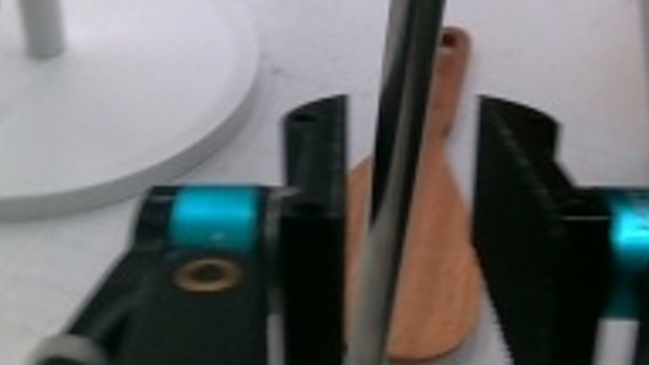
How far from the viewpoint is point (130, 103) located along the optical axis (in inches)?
13.19

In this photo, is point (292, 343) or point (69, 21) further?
point (69, 21)

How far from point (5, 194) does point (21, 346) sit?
0.065m

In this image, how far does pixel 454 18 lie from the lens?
43.9 centimetres

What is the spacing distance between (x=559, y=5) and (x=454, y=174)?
19.1cm

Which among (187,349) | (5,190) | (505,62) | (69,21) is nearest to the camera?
(187,349)

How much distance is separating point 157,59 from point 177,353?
1.036 ft

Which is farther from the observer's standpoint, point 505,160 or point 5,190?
point 5,190

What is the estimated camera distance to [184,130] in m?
0.325

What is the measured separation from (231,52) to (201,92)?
0.037 m

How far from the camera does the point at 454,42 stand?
40.7cm

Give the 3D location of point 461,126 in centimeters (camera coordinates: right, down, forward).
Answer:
(6.8, -2.8, 36.3)

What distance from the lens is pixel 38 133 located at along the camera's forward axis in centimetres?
31.5

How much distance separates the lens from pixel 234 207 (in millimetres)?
85

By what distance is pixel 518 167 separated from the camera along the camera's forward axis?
0.092 m

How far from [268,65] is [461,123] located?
10.4 centimetres

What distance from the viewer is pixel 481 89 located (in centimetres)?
38.7

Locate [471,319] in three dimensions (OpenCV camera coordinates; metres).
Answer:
(0.054, 0.049, 0.270)

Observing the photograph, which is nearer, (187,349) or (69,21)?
(187,349)

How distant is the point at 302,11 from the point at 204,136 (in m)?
0.136

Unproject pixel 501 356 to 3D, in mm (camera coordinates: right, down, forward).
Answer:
(64, 62, 268)

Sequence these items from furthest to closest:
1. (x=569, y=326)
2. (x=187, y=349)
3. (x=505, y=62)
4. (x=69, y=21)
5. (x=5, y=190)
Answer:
(x=505, y=62) > (x=69, y=21) > (x=5, y=190) > (x=569, y=326) > (x=187, y=349)

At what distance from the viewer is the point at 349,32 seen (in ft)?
1.368
